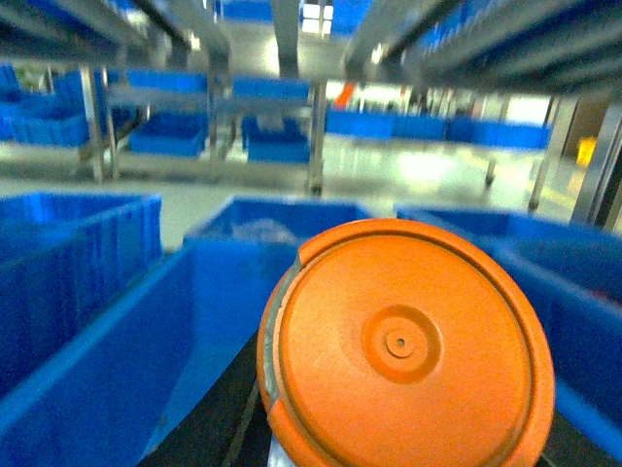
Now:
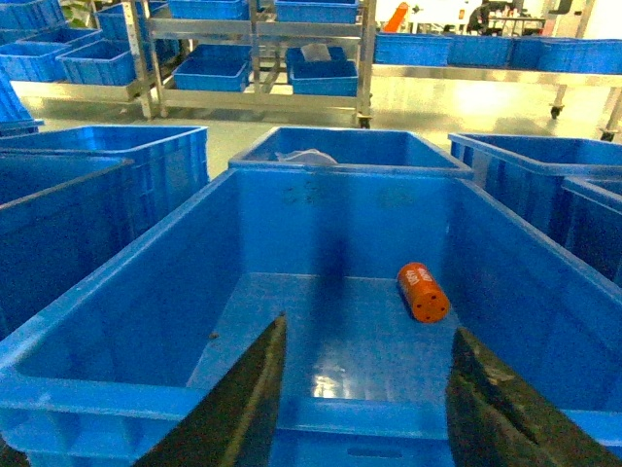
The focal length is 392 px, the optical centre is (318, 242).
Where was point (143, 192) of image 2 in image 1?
[92, 266]
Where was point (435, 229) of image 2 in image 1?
hidden
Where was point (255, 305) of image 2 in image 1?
[206, 384]
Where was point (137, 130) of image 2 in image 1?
[88, 198]
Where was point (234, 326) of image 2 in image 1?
[184, 409]
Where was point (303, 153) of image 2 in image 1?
[257, 225]
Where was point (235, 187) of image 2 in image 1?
[189, 264]
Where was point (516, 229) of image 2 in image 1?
hidden
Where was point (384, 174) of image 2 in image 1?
hidden
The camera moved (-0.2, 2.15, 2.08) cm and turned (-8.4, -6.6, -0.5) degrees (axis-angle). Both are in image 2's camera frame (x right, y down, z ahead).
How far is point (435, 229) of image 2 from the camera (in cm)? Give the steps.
In image 1: hidden, so can't triangulate
Depth ≈ 54.2 cm
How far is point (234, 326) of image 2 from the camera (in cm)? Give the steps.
In image 1: (184, 409)
Lens distortion: small
With the camera's turn undone = (184, 409) rotated by (8.4, 6.6, 0.5) degrees = (237, 340)
Shift in y = 340 - 326 = 14 px
Pixels from centre = 340 - 242 = 98 px
Depth = (focal length * move down - pixels from centre * move ahead) / shift = (392 * 2.15 - 98 * 2.08) / 14 = (842.8 - 203.84) / 14 = 638.96 / 14 = 45.6 cm
